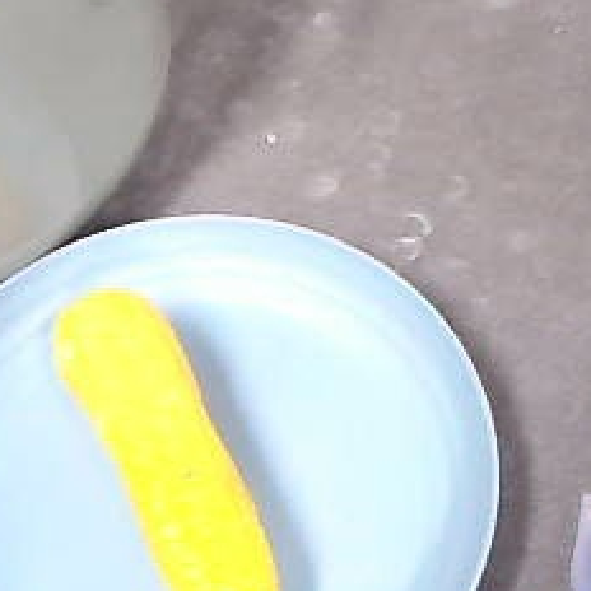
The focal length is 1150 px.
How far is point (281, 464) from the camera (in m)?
0.377
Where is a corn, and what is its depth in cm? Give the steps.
Position in the image: (123, 363)
Endpoints: (128, 492), (221, 445)
Size in pixels = √((221 - 128)² + (492 - 445)²) = 104 px
Real size ≈ 3.2 cm
Distance from the camera = focal length · real size / size in pixels = 1150 · 3.2 / 104 = 35.4 cm
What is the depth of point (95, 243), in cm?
41.6
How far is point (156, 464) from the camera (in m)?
0.346
